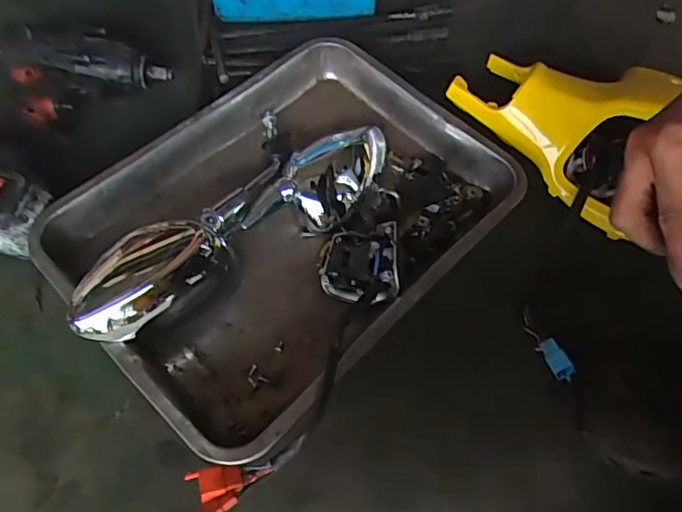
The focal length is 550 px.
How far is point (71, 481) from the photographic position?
1.414 ft

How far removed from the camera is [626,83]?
1.900 ft

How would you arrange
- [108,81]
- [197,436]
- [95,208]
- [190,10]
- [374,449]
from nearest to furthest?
1. [197,436]
2. [374,449]
3. [95,208]
4. [108,81]
5. [190,10]

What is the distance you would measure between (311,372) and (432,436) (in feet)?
0.370

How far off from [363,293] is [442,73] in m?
0.314

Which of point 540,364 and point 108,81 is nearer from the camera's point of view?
point 540,364

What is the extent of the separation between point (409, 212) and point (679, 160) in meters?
0.274

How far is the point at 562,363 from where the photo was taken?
468mm

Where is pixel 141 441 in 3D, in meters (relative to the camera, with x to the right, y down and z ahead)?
(-0.160, 0.149, 0.445)

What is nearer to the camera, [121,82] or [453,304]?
[453,304]

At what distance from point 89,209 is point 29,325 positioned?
11.7 centimetres

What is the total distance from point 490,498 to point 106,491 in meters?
0.299

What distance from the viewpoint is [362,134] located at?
1.914 ft

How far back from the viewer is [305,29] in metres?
0.685

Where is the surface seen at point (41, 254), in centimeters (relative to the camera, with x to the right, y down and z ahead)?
(-25.4, -0.1, 46.8)

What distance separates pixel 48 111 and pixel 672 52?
2.492 ft

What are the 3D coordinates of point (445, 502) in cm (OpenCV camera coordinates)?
(8.2, 19.3, 43.5)

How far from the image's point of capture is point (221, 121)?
1.856 ft

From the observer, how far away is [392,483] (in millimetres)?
441

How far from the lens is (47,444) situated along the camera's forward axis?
44.6cm

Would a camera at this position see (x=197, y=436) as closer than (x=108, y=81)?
Yes

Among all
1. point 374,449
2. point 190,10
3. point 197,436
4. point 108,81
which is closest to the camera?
point 197,436

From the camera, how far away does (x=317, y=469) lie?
441mm
